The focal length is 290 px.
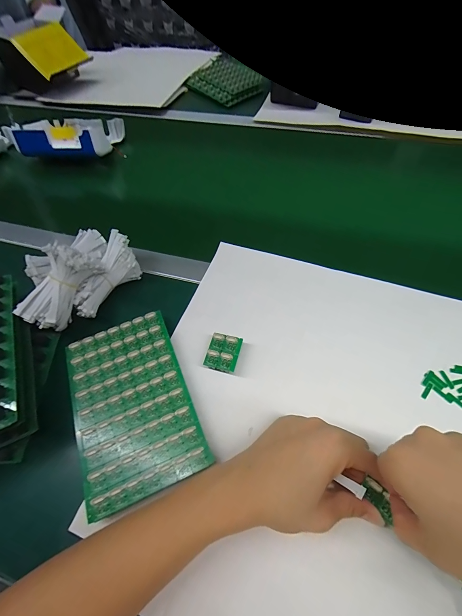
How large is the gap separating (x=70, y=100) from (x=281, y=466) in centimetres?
100.6

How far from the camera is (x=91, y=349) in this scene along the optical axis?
0.35 meters

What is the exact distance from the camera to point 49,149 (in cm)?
56.9

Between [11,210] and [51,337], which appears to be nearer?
[51,337]

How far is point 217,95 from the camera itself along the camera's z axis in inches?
27.76

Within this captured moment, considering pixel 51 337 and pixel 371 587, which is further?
pixel 51 337

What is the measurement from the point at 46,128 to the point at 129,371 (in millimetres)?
618

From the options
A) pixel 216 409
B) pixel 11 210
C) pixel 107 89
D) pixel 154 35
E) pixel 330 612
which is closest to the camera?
pixel 330 612

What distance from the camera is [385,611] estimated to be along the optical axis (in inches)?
8.87

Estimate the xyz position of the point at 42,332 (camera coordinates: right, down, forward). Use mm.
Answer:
(-243, 32, 374)

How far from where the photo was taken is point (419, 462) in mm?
181

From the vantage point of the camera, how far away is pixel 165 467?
0.28 meters

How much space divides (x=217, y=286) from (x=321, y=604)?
333 mm

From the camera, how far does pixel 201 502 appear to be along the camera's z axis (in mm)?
223

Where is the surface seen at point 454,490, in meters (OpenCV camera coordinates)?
(0.126, 0.103, 0.164)

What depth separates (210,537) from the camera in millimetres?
211

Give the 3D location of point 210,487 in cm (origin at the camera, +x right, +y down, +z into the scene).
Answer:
(-1.6, 14.1, 22.9)

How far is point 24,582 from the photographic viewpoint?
22.1 cm

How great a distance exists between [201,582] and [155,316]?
0.26m

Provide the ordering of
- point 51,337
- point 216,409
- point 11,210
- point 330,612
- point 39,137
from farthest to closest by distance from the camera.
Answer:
point 11,210
point 39,137
point 51,337
point 216,409
point 330,612

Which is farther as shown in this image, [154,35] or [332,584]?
[154,35]

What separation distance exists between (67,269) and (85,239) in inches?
3.61

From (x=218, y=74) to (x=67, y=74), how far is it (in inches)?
15.50
